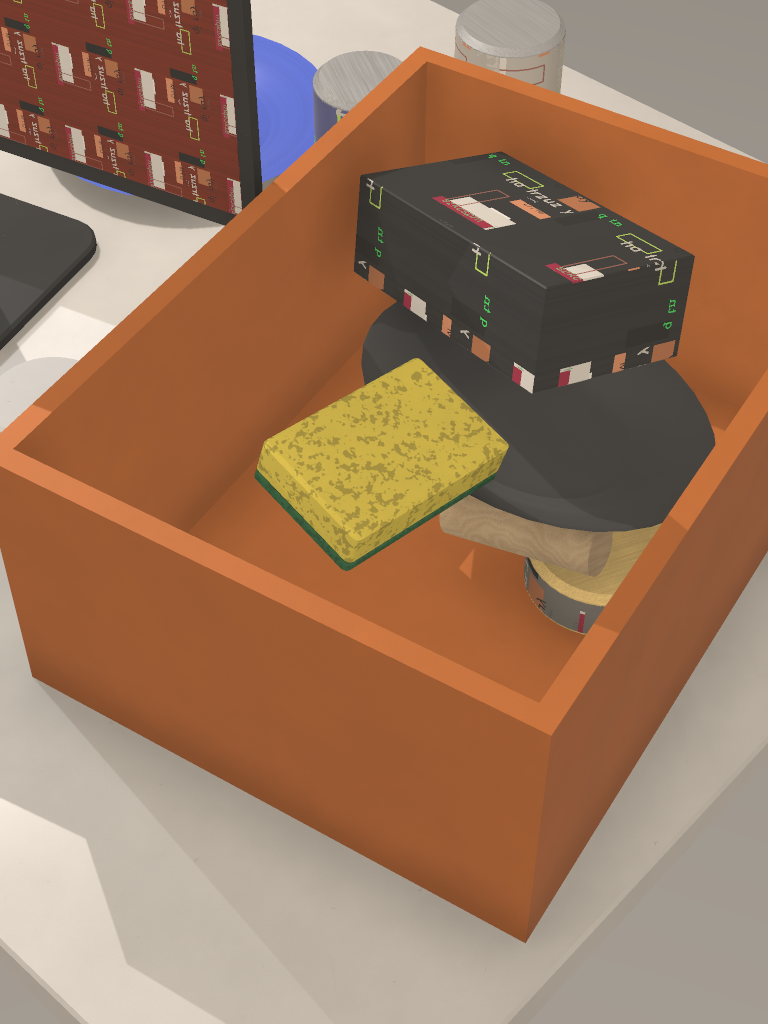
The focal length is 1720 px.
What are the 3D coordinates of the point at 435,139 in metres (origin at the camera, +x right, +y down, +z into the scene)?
(0.031, -0.228, 1.051)

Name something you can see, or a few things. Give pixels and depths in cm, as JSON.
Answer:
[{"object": "box", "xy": [522, 269], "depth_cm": 87.7}, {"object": "sponge", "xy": [379, 462], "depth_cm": 83.3}]

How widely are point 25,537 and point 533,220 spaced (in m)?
0.325

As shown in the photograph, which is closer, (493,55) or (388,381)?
(388,381)

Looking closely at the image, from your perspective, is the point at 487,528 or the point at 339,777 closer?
the point at 339,777

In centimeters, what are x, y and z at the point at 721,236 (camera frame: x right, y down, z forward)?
(19.2, -15.7, 98.1)

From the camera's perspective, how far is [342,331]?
106.1cm

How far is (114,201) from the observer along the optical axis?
120.0cm

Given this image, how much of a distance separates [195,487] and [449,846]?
0.281 meters

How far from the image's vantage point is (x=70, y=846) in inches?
33.49

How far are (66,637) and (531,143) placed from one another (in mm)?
400

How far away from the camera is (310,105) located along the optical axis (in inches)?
49.31

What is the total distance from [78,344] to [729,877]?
2.928 feet

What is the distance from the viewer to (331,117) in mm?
1081

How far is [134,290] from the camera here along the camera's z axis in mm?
1135

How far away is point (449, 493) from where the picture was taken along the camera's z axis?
84.7cm

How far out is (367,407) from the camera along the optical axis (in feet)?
2.799

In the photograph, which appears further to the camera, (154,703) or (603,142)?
(603,142)
